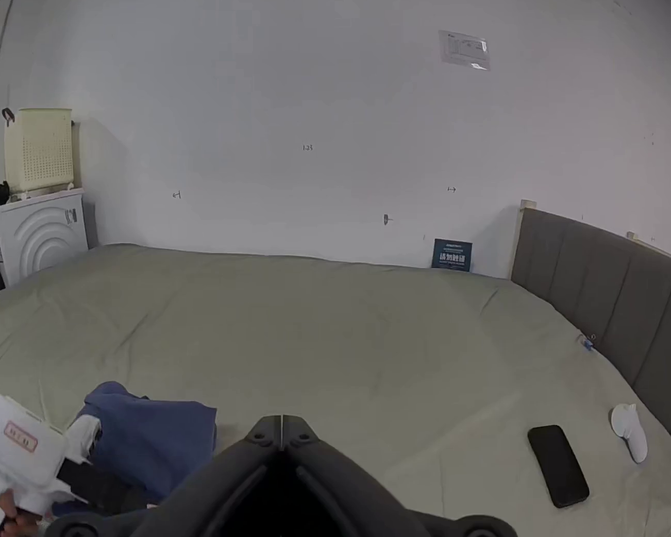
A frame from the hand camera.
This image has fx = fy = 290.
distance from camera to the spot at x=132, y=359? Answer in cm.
44.5 centimeters
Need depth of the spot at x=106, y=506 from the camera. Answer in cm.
13.5 centimeters
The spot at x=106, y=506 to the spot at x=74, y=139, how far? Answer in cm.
198.6 centimeters
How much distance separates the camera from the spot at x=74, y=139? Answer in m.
1.173 meters
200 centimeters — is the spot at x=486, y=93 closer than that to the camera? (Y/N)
Y
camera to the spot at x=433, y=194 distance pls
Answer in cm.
118.0 centimeters
